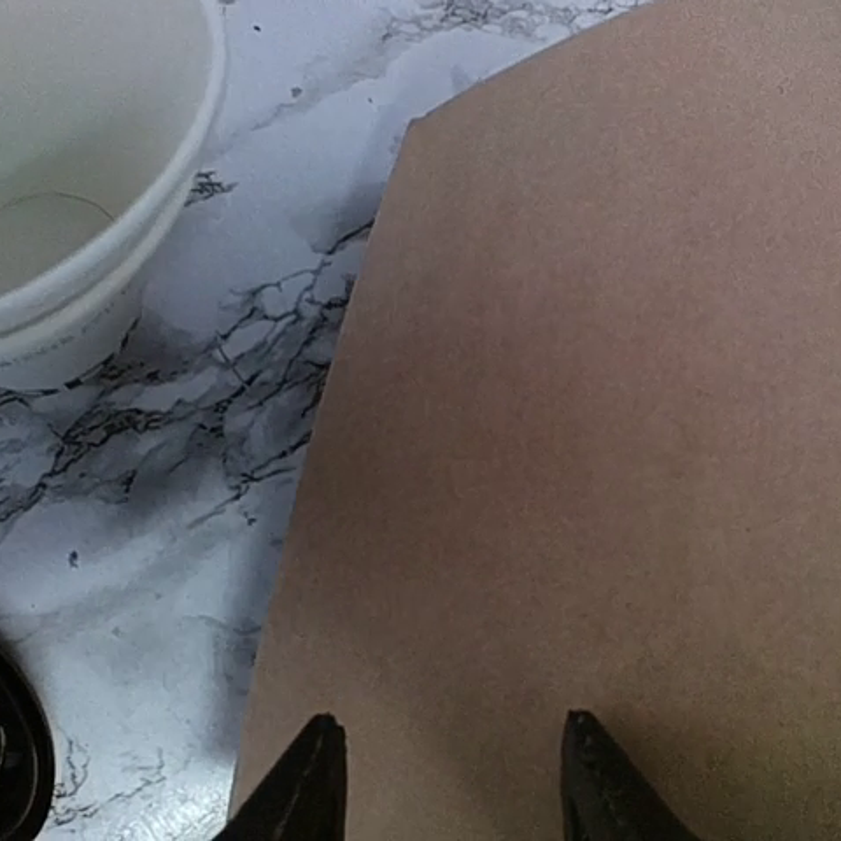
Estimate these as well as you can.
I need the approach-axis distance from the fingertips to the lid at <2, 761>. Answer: Close to 15 millimetres.
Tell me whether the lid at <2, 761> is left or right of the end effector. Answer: Left!
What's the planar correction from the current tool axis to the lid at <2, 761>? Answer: The gripper should go 146 millimetres to the left and 67 millimetres down.
